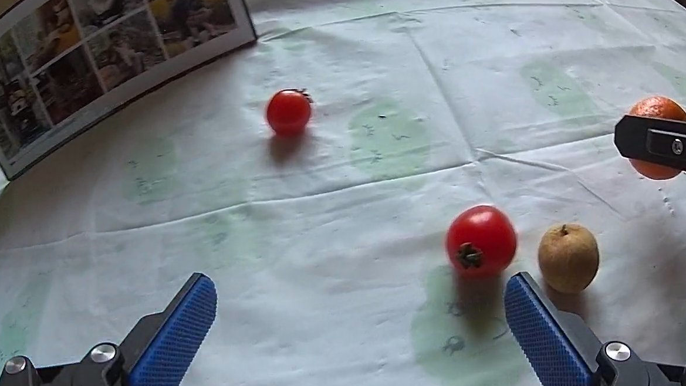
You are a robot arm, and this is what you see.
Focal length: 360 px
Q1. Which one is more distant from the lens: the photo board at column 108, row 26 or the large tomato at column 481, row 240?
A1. The photo board is the farther one.

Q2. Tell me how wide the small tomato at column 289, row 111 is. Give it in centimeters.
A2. I'd put it at 2.7 cm.

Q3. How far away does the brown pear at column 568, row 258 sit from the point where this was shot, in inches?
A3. Approximately 4.6 in.

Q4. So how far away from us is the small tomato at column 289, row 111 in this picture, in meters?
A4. It's about 0.199 m away.

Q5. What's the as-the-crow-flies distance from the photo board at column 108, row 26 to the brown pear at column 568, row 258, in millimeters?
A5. Around 355 mm, point to point.

